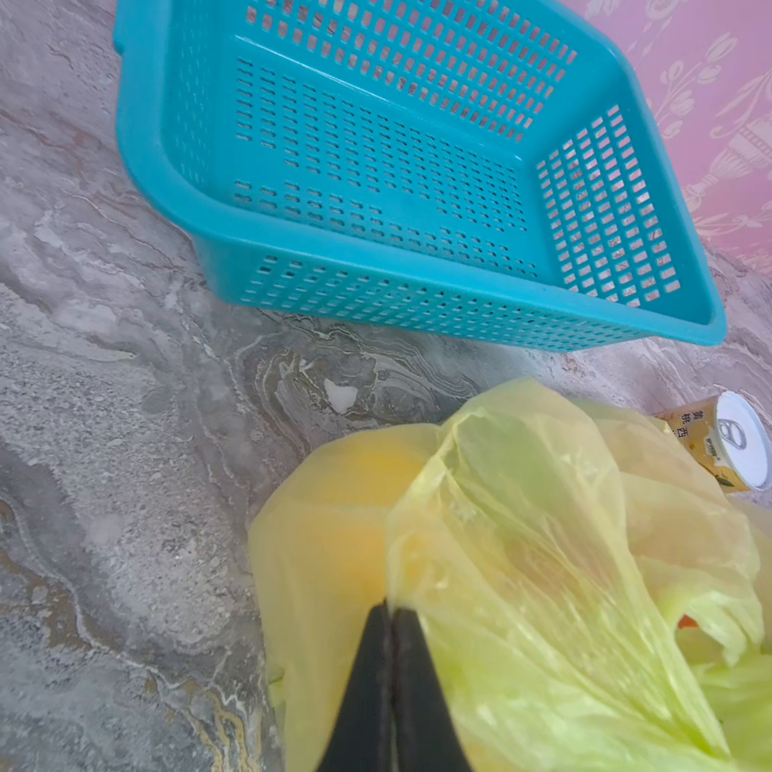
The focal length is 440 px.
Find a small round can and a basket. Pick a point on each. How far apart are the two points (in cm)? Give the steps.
Small round can: at (718, 430), depth ~ 32.9 cm
Basket: at (401, 162), depth ~ 34.2 cm
Gap across the image ~ 31.0 cm
Depth gap = 34.2 - 32.9 = 1.3 cm
Distance = sqrt(gap across the image**2 + depth gap**2) = sqrt(31.0**2 + 1.3**2) = 31.0 cm
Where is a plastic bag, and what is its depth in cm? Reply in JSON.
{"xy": [650, 631], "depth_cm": 10.5}
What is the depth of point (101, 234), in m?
0.221
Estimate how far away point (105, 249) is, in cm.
22.0
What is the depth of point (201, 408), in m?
0.217
